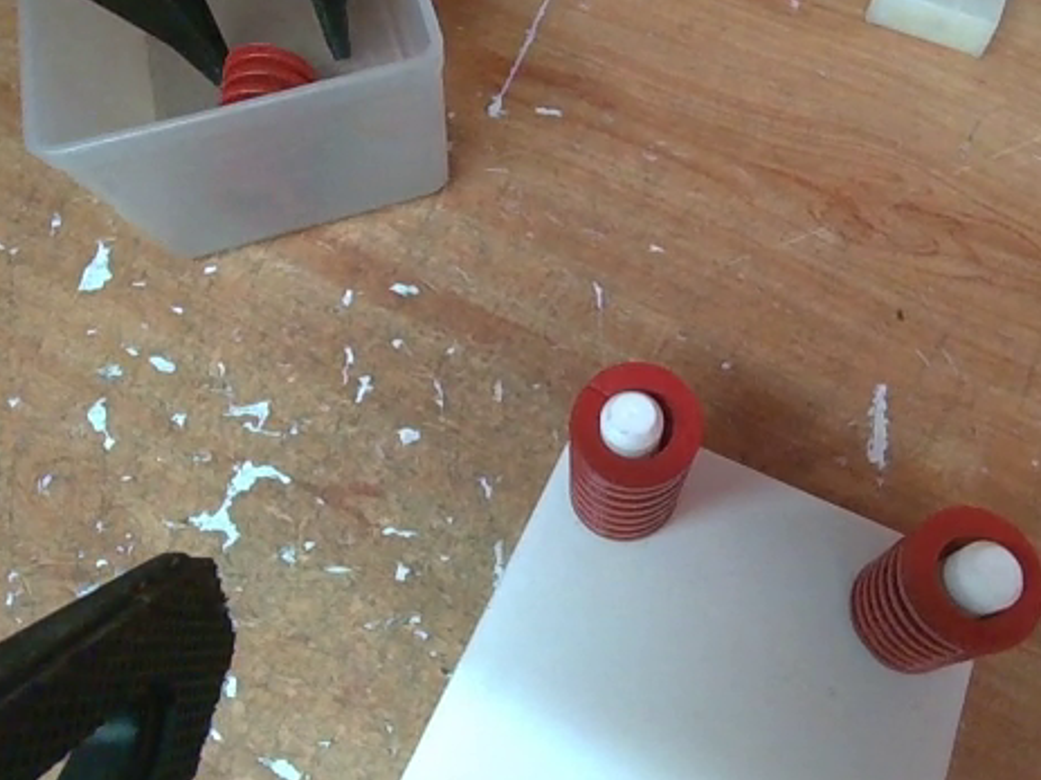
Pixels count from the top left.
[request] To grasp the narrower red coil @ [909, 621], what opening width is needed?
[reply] ~2.9 cm
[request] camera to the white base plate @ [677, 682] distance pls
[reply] ~21.7 cm
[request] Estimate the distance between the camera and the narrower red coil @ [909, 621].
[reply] ~18.8 cm
